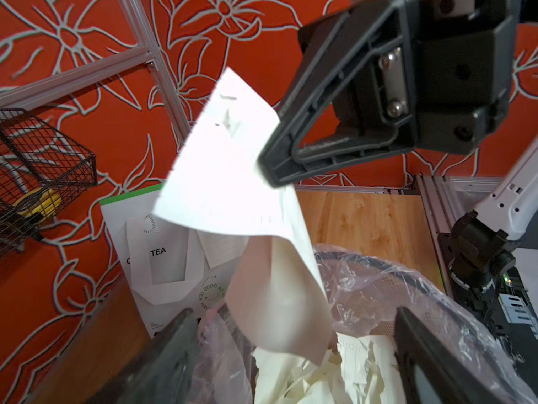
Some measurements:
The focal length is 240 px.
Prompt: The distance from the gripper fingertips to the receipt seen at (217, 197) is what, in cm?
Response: about 5.7cm

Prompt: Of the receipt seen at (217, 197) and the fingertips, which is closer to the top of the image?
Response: the receipt seen at (217, 197)

